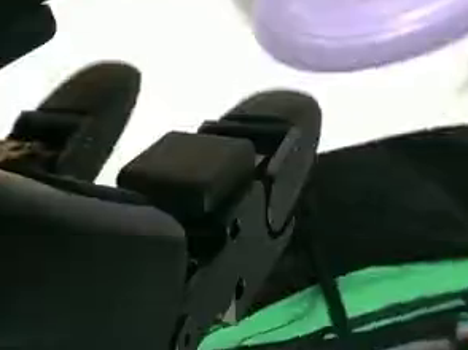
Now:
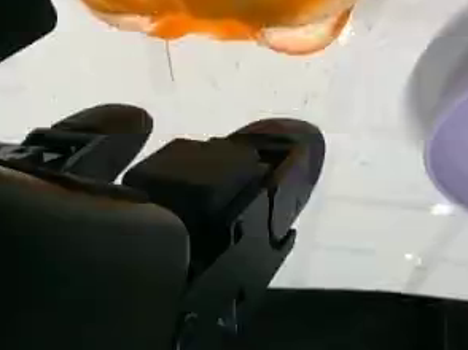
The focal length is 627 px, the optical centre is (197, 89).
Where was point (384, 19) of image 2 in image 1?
out of view
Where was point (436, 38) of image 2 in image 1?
out of view
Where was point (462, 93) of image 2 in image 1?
out of view
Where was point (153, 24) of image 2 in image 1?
out of view
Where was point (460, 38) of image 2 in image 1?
out of view
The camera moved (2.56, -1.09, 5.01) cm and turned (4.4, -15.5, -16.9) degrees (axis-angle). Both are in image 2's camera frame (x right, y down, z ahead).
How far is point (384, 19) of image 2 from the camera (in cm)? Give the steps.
In image 1: out of view, so can't triangulate
Depth: about 25.0 cm
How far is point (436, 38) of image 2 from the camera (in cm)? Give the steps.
In image 1: out of view, so can't triangulate
Depth: about 25.4 cm
